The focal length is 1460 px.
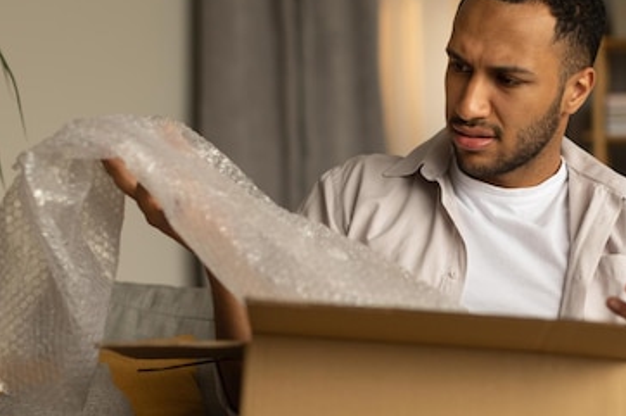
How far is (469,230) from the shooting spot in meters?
1.91

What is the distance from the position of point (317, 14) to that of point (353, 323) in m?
3.46

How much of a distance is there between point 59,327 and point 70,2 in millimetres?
2862

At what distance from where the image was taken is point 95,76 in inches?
171

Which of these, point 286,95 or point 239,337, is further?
point 286,95

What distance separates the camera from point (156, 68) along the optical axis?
14.8 ft

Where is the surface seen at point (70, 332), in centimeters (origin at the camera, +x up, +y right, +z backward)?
(-13, -25, -154)

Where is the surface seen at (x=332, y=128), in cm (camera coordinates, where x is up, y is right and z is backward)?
(25, 6, -469)

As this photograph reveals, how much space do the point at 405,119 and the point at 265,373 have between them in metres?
3.69

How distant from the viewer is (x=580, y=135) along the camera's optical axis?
501 cm

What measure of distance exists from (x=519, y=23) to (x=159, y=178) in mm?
640

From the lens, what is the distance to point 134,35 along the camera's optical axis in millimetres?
4453

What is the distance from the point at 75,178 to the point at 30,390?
0.24 m

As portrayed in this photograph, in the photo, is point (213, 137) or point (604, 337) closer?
point (604, 337)

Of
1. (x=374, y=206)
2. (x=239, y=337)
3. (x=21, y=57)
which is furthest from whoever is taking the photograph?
(x=21, y=57)

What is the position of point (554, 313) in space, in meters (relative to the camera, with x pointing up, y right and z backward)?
(-0.13, 0.31, -1.84)

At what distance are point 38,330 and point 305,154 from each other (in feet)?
10.3

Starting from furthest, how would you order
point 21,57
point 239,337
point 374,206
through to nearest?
point 21,57, point 374,206, point 239,337

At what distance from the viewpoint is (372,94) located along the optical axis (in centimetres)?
478

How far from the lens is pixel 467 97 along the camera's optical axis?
187cm

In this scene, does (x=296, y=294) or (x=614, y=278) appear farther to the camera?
(x=614, y=278)

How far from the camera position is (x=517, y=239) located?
1.90m

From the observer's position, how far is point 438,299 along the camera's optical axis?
148cm
